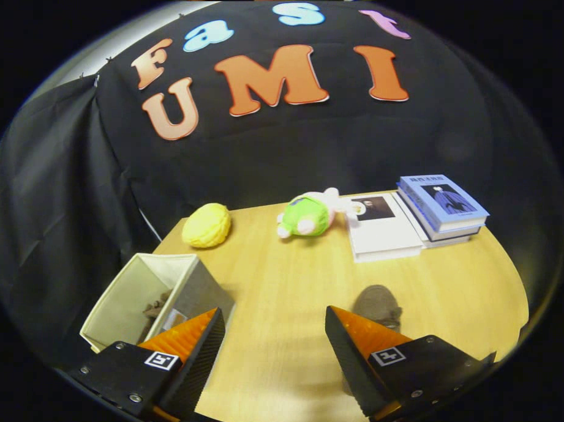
Operator: If you subtract the horizontal image position of the green plush toy from that of the yellow plush, measured from the left edge, is the result positive?
(1) yes
(2) no
Robot: 2
Operator: Which direction would be a mistaken instruction for sliding from the green plush toy over to the yellow plush in this image, left or right?
(1) right
(2) left
Robot: 1
